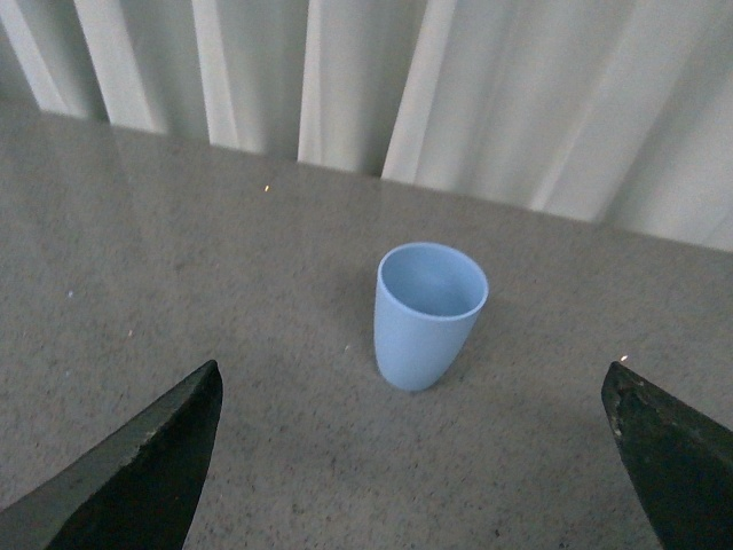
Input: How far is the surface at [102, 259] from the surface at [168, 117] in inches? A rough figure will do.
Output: 13
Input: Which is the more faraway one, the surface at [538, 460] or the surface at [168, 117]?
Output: surface at [168, 117]
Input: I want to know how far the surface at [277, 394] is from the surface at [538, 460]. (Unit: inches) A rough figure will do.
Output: 8
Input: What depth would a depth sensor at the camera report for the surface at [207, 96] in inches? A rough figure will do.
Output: 24
